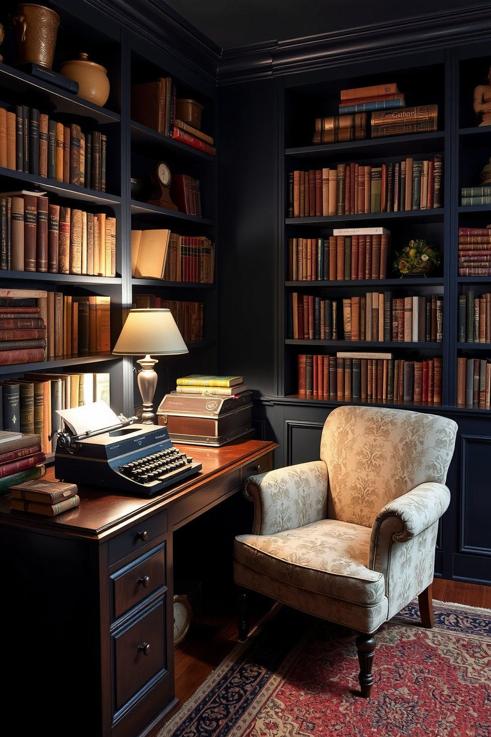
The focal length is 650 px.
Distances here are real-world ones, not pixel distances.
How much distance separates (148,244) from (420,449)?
5.47 feet

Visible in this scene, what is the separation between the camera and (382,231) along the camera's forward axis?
3410mm

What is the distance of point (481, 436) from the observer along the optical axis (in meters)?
3.22

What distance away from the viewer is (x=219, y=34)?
334 centimetres

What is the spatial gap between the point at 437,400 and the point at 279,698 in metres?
1.68

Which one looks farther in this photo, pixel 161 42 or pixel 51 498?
pixel 161 42

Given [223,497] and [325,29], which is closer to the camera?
[223,497]

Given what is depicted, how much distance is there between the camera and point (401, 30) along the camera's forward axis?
319 cm

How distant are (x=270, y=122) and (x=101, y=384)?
1783mm

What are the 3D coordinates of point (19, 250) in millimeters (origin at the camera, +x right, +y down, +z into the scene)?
(-824, -428, 2357)

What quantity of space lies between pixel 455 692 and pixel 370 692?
31cm

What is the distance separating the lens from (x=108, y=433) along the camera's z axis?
2.37 meters

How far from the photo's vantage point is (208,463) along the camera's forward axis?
2.68 metres

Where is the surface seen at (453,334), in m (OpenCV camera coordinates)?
(1.05, -0.17, 3.28)

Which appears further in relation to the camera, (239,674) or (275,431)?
(275,431)

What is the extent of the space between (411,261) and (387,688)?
201 cm

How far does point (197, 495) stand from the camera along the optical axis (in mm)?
2424

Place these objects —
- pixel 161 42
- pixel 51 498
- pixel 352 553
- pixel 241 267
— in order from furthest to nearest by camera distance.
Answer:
pixel 241 267
pixel 161 42
pixel 352 553
pixel 51 498

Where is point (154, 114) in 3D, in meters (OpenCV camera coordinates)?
(-0.44, -1.24, 3.17)

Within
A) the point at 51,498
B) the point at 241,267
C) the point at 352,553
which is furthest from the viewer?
the point at 241,267

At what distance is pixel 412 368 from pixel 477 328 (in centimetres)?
38

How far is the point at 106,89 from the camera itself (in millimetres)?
2760

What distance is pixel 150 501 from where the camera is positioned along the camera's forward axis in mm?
2131
